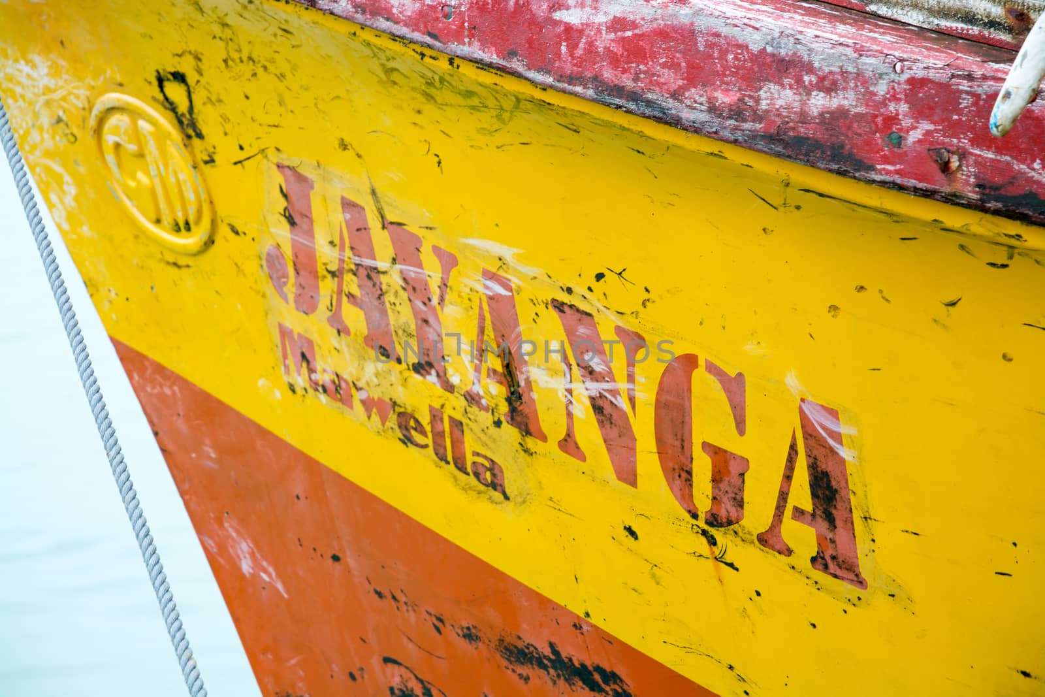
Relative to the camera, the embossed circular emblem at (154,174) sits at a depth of 121 centimetres.
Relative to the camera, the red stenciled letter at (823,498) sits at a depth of 89 centimetres.
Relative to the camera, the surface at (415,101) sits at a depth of 99 centimetres.
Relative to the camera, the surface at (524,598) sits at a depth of 111 centimetres.
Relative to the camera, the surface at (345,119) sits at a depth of 103 centimetres.
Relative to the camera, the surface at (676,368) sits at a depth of 93 centimetres.
